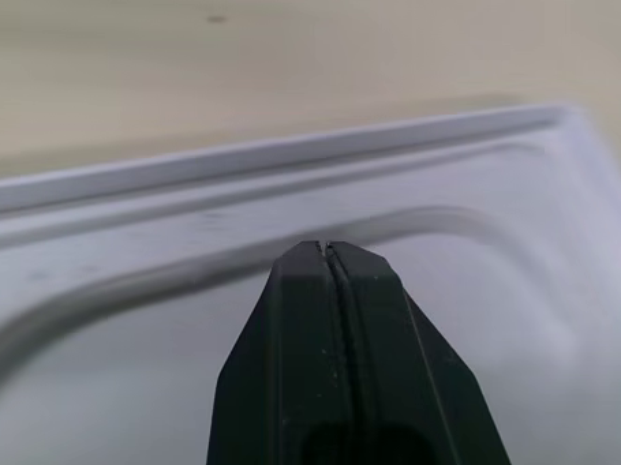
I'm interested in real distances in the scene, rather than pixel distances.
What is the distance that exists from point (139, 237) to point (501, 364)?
0.076 metres

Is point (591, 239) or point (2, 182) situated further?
point (591, 239)

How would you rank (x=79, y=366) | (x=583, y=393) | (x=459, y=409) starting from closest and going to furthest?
(x=459, y=409) → (x=79, y=366) → (x=583, y=393)

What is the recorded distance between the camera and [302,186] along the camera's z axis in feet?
0.371

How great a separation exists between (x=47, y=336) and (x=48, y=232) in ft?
0.057

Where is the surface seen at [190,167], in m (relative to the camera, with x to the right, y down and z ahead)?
(-0.023, -0.013, 0.103)

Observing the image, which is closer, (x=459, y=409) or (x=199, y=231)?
(x=459, y=409)

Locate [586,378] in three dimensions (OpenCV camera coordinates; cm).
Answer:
(5.8, 3.1, 11.8)

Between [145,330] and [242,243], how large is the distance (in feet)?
0.077

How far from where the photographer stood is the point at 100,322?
88 millimetres

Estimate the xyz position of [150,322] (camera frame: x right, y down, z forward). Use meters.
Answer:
(-0.027, 0.015, 0.091)

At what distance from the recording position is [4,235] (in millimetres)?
85

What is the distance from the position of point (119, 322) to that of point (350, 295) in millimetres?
42

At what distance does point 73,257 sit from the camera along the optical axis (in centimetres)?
8.9

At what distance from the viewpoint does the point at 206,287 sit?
0.095 metres

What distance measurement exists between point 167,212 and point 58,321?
0.089 ft

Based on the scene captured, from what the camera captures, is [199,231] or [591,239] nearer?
[199,231]

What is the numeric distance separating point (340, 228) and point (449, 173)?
35 millimetres

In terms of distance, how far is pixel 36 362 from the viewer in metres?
0.083

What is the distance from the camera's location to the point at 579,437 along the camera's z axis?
0.110m

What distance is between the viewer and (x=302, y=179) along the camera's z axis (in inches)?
4.49

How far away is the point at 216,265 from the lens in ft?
0.317

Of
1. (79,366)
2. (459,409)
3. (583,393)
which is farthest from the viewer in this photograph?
(583,393)
